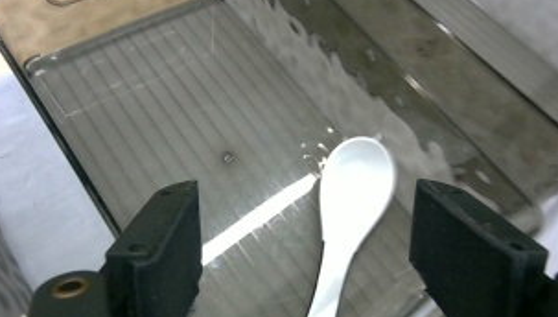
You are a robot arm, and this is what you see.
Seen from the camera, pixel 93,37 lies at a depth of 271 mm.
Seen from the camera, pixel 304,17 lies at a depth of 271 mm.
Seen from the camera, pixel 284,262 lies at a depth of 220 mm.
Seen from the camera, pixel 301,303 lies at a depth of 211 mm.
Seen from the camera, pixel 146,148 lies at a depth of 240 mm.
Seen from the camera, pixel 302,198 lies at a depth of 241 mm.
